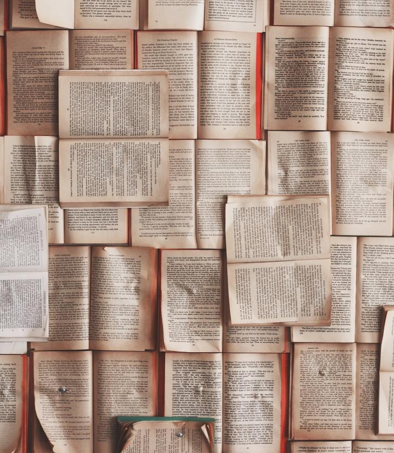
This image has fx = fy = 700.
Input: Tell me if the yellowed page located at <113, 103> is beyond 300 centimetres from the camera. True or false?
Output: False.
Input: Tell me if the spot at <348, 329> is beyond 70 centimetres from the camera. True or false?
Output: True.
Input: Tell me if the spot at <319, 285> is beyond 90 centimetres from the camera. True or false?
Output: True.
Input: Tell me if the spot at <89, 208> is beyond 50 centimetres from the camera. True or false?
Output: True.
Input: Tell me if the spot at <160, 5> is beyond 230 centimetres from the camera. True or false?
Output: False.
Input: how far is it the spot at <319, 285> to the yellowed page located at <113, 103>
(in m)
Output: Around 0.45 metres, point to point.
